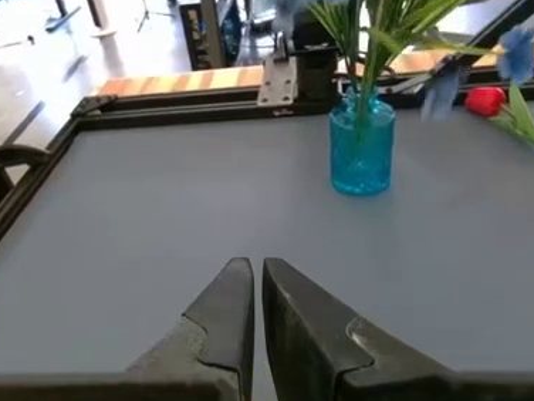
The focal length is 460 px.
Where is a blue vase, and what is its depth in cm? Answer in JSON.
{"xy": [362, 150], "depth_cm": 45.7}
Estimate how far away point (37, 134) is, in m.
2.550
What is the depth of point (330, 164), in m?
0.537
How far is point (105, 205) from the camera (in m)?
0.548
